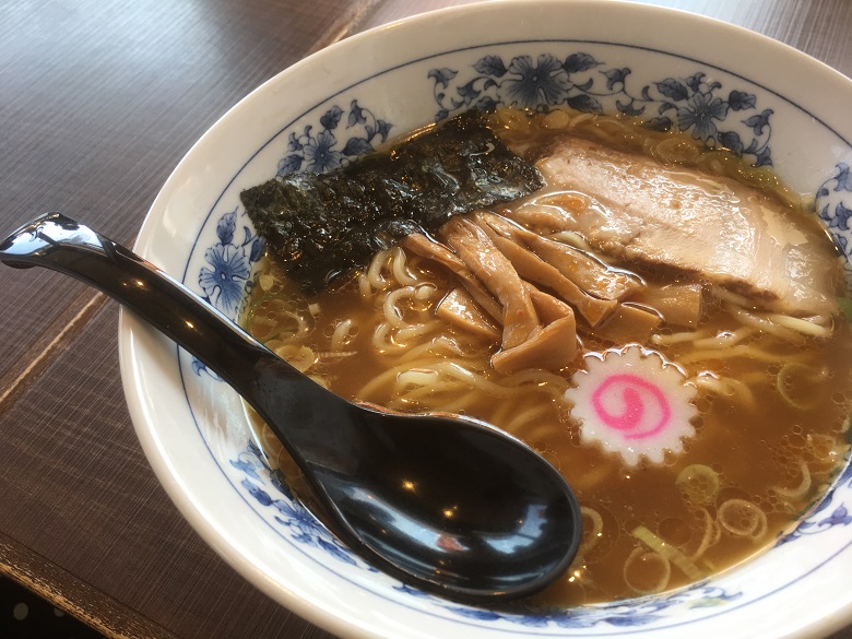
Query: Need depth of the point at (789, 490) from the camera. Measure in centimetres. No need to be exact.
Result: 22 centimeters.
Query: Depth reading at the chashu pork slice (centimetres)? No need to be exact.
Result: 27 centimeters.
Query: How far is it from the chashu pork slice seen at (697, 227) over to the nori seaweed sheet seen at (385, 198) (centimetres)? No need to be exact.
Result: 9 centimeters.
